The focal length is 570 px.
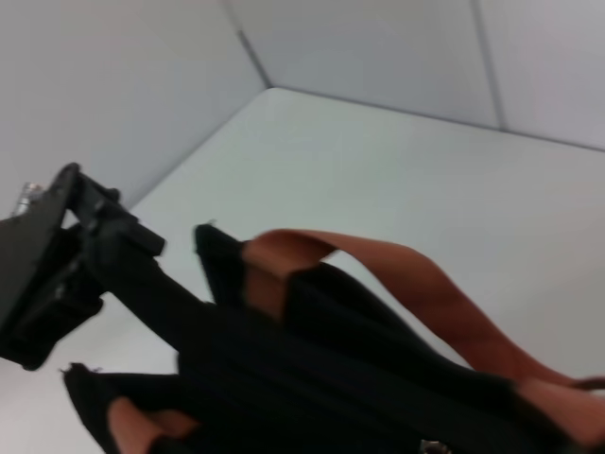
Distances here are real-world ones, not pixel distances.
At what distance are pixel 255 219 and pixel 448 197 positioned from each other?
0.217 m

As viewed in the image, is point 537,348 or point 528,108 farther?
point 528,108

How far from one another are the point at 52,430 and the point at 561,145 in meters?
0.548

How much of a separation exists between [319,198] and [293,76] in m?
0.251

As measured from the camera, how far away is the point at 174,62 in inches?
30.32

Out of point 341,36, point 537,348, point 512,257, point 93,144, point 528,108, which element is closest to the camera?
point 537,348

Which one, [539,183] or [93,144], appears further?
[93,144]

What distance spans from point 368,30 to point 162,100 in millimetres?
314

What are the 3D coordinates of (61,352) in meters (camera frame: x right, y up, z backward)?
(-0.272, -0.136, -0.636)

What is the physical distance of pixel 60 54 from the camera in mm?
678

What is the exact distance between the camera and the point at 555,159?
0.508 m

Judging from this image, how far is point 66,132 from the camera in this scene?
71.2 cm

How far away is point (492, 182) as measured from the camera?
0.522 meters

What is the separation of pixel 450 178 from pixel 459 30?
0.133 metres

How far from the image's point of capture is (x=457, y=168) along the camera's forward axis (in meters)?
0.553

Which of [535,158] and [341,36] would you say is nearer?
[535,158]

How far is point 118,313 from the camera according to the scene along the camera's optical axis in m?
0.639

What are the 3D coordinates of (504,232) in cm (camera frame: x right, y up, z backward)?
(16.2, -0.3, -47.7)

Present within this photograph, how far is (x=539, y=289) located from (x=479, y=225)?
0.085 meters

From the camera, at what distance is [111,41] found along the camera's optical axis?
711mm

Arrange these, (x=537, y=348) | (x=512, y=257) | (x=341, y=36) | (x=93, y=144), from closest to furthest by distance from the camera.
(x=537, y=348) < (x=512, y=257) < (x=341, y=36) < (x=93, y=144)

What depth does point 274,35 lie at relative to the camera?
2.455ft

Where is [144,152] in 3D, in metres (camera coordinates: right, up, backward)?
(-0.225, 0.104, -0.784)
